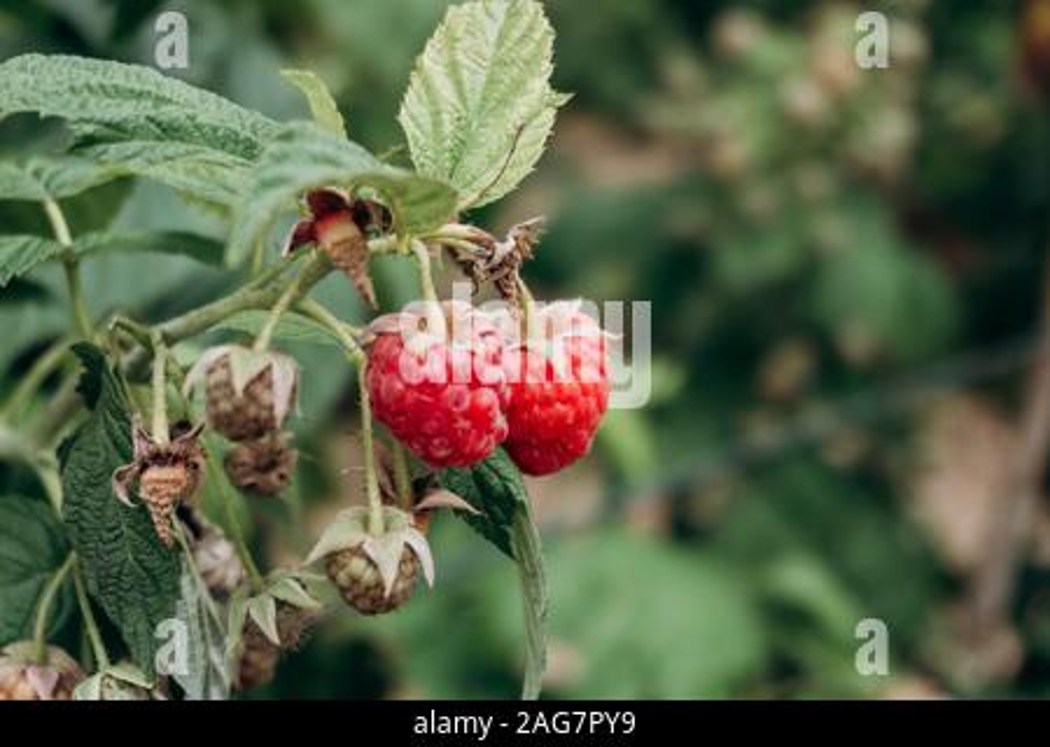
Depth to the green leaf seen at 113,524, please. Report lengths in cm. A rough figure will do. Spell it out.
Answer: Thirty-five centimetres.
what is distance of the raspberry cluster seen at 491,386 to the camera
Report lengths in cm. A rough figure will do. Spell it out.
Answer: Thirty-five centimetres.
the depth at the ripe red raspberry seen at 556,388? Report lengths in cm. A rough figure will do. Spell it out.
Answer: Thirty-six centimetres.
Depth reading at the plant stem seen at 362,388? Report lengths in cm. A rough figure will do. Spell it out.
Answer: Thirty-five centimetres.
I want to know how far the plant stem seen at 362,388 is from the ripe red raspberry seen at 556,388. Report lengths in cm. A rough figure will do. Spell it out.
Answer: Three centimetres.
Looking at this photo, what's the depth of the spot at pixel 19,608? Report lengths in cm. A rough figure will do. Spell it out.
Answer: Thirty-eight centimetres.
